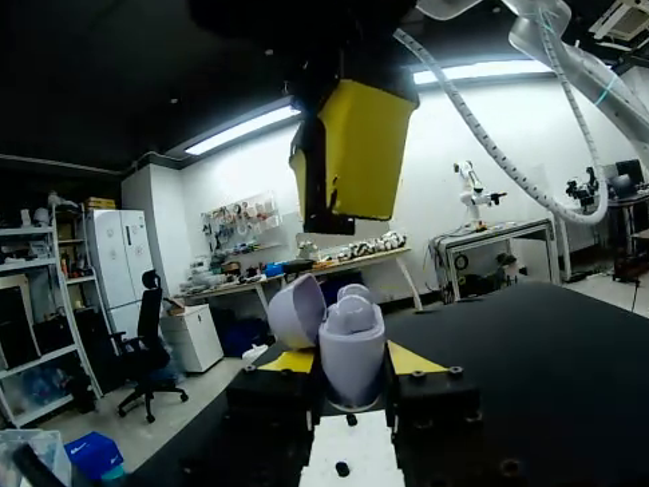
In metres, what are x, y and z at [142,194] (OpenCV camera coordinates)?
(-2.497, -0.636, 3.228)

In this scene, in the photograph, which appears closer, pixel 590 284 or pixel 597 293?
pixel 597 293

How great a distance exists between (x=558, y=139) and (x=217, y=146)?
4.47 m

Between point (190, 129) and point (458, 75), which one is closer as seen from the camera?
point (458, 75)

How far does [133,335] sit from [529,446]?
3378 mm

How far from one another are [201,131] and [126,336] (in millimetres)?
2545

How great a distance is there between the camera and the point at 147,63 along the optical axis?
7.454 feet

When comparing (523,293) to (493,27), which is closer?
(523,293)

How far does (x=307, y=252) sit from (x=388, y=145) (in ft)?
10.09

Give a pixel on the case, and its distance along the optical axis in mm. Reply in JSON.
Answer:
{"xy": [349, 349], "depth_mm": 88}

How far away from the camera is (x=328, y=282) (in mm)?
2853

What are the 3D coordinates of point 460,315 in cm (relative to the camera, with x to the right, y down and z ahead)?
(27.9, 15.1, 52.3)

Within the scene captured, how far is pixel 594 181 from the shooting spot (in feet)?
6.23

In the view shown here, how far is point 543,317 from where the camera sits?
0.37 metres

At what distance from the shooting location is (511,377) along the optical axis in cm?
25.9

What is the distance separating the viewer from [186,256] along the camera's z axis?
11.795 ft

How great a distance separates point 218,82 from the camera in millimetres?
3016

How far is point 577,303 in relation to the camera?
0.35m
